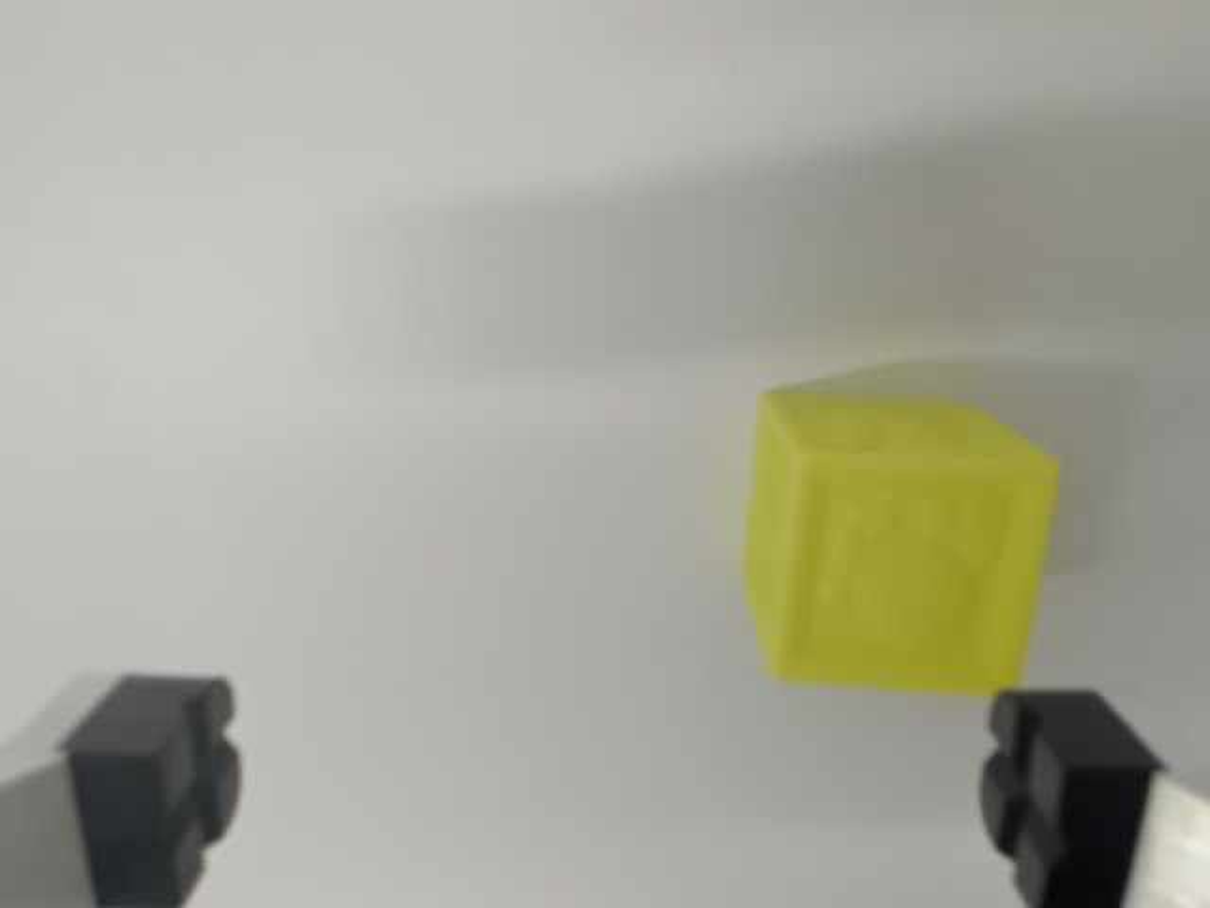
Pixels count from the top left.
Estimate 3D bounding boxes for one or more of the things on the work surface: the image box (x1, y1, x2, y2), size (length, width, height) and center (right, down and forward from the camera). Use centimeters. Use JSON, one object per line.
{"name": "yellow cube", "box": [743, 392, 1059, 692], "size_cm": [5.5, 5.5, 5.5], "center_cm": [6.3, 1.8, 22.6]}

